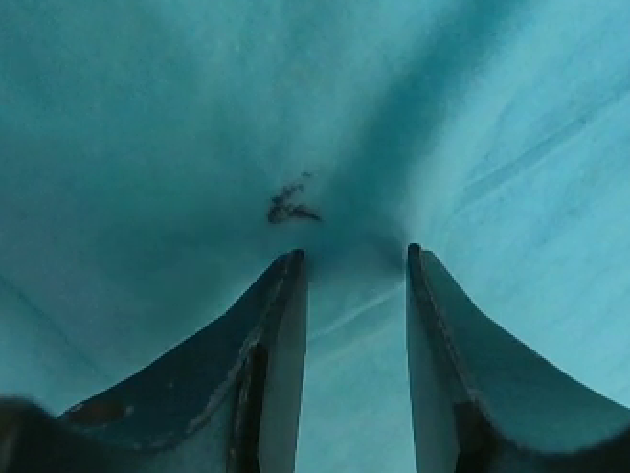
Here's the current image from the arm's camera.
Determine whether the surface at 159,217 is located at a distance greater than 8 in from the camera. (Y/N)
N

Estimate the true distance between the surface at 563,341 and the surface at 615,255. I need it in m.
0.033 m

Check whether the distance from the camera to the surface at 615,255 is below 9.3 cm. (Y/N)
N

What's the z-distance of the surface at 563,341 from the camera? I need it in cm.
21.8 cm

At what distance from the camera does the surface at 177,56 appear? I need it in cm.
12.0 cm

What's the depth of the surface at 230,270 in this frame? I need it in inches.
6.1 in

